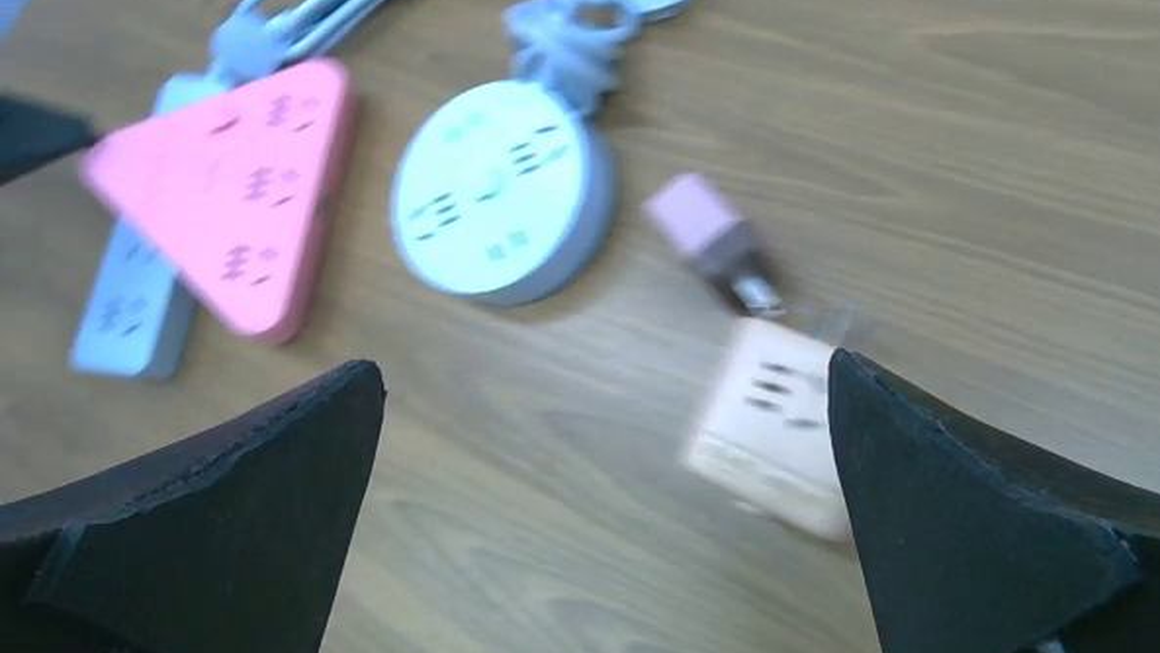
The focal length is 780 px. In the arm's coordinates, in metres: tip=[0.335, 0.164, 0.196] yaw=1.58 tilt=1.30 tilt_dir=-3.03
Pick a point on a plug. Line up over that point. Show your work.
Plug: pixel (707, 229)
Spot straight below the gripper: (733, 465)
Offset right in the picture ~ -0.007 m
Offset up in the picture ~ 0.090 m
Picture right, in the arm's axes = (cos(yaw), sin(yaw)) = (cos(1.58), sin(1.58)) = (-0.009, 1.000)
Picture up, in the arm's axes = (-sin(yaw), cos(yaw)) = (-1.000, -0.009)
Move = offset right * picture right + offset up * picture up = -0.007 * (-0.009, 1.000) + 0.090 * (-1.000, -0.009) = (-0.090, -0.008) m
New position = tip + move = (0.335, 0.164) + (-0.090, -0.008) = (0.245, 0.156) m
Length of the move = sqrt((-0.090)**2 + (-0.008)**2) = 0.090 m
Already lined up (within 0.02 m)? 0.090 >= 0.02, so no
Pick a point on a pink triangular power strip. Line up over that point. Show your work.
Pink triangular power strip: pixel (227, 180)
Spot straight below the gripper: (733, 465)
Offset right in the picture ~ -0.262 m
Offset up in the picture ~ 0.163 m
Picture right, in the arm's axes = (cos(yaw), sin(yaw)) = (cos(1.58), sin(1.58)) = (-0.009, 1.000)
Picture up, in the arm's axes = (-sin(yaw), cos(yaw)) = (-1.000, -0.009)
Move = offset right * picture right + offset up * picture up = -0.262 * (-0.009, 1.000) + 0.163 * (-1.000, -0.009) = (-0.161, -0.263) m
New position = tip + move = (0.335, 0.164) + (-0.161, -0.263) = (0.174, -0.099) m
Length of the move = sqrt((-0.161)**2 + (-0.263)**2) = 0.308 m
Already lined up (within 0.02 m)? 0.308 >= 0.02, so no
